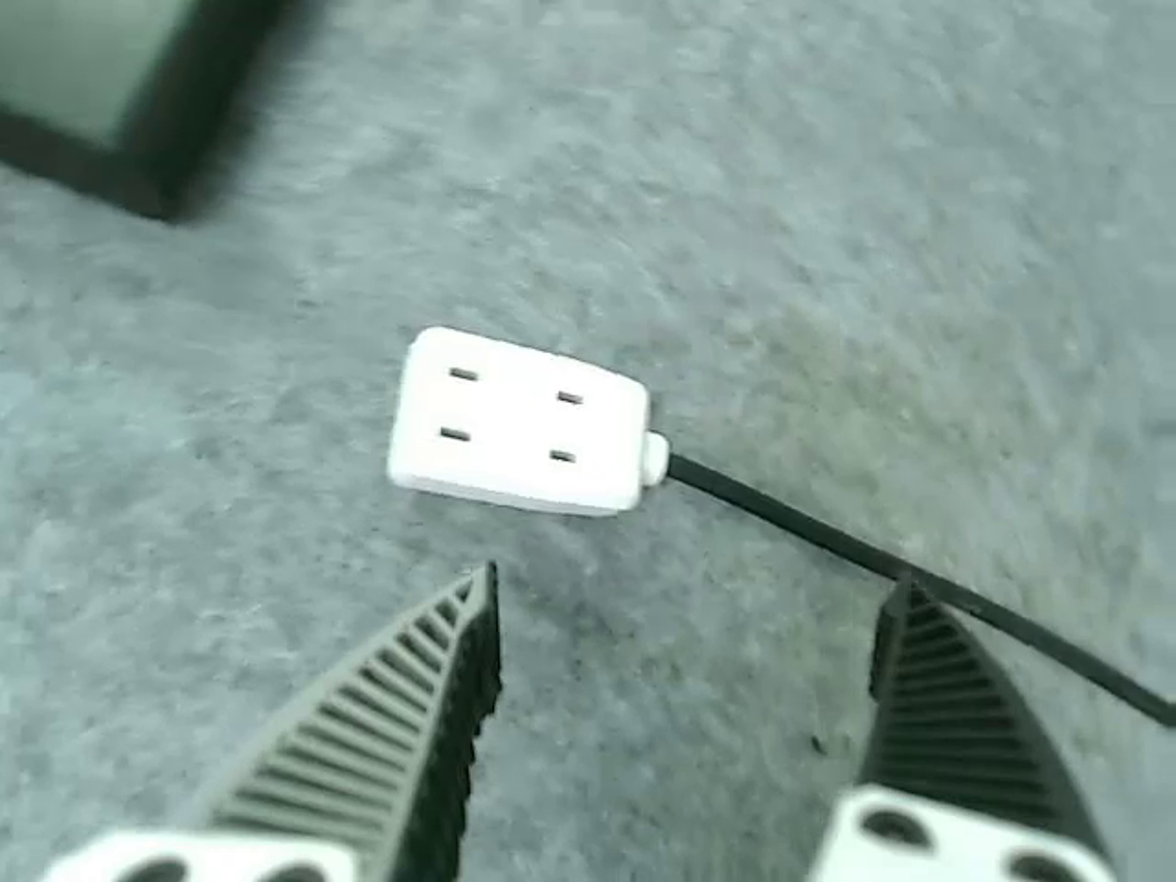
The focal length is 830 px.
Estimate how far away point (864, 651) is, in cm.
19.1
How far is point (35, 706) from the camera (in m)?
0.152
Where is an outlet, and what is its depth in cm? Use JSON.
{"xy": [504, 423], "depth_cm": 16.2}
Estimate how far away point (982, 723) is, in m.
0.091
